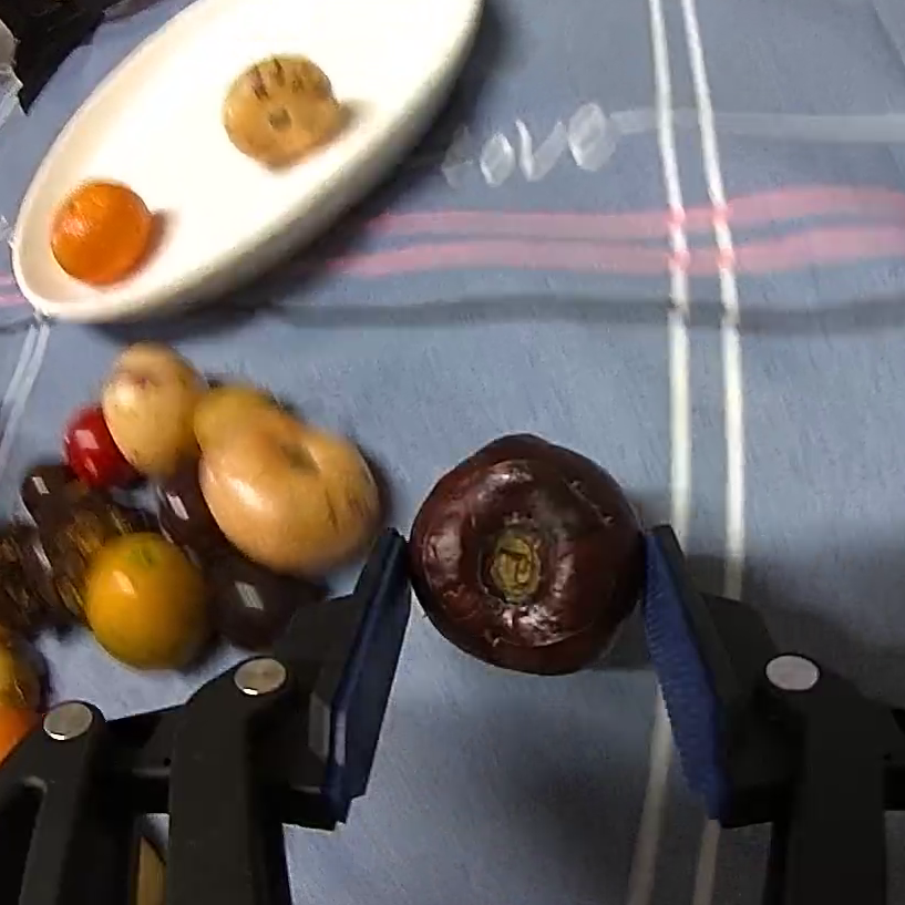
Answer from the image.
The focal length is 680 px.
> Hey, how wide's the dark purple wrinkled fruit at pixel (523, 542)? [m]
0.040 meters
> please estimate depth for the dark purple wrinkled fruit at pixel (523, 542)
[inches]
4.3 inches
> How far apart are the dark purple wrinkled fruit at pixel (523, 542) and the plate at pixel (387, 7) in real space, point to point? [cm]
29.0 centimeters
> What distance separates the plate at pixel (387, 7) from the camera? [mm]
297 millimeters
